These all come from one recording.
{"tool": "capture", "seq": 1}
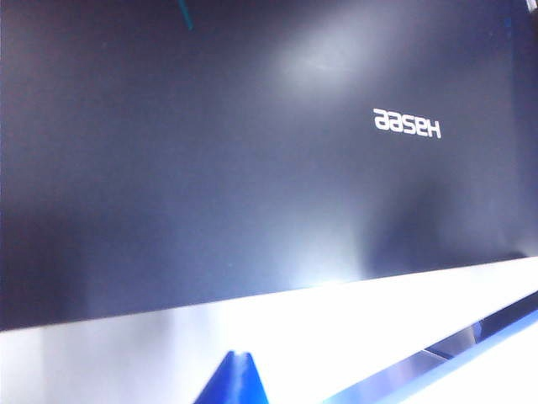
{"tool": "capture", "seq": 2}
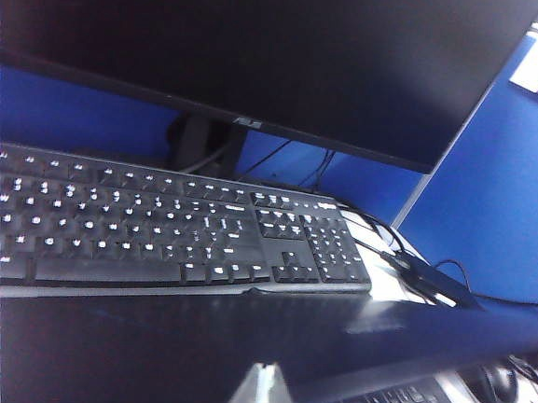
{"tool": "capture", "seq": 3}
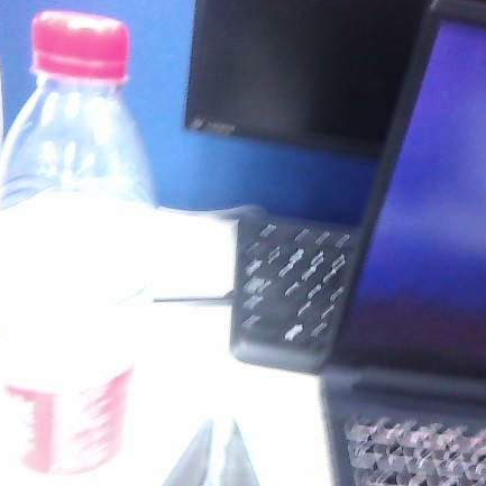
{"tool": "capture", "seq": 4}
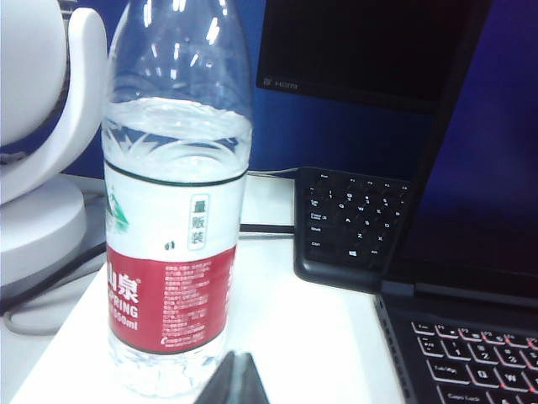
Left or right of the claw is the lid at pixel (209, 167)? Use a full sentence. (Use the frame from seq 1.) With the gripper as reference, the lid at pixel (209, 167) sits to the left.
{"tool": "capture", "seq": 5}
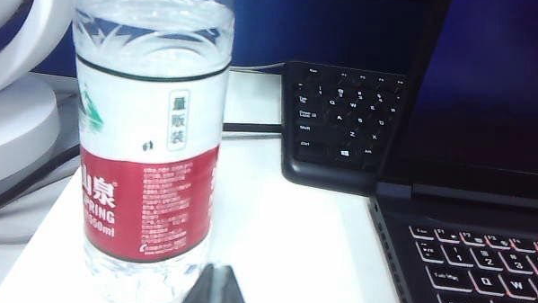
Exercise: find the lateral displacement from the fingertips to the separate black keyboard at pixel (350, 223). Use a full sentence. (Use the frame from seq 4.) The arm's lateral step to align the jaws with the separate black keyboard at pixel (350, 223) is 3.0 in to the right.
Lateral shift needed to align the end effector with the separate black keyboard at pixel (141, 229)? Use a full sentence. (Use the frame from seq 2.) Relative to the jaws, the side-to-side position of the separate black keyboard at pixel (141, 229) is 5.5 in to the left.
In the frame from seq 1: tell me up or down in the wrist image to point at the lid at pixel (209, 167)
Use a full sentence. The gripper, to aim squarely at the lid at pixel (209, 167), must move in the image up.
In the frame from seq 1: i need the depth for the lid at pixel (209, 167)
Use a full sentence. The camera sees the lid at pixel (209, 167) at a depth of 5.0 in.
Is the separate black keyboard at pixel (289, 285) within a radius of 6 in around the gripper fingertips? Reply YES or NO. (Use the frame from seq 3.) NO.
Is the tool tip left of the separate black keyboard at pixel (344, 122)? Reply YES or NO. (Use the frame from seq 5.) YES.
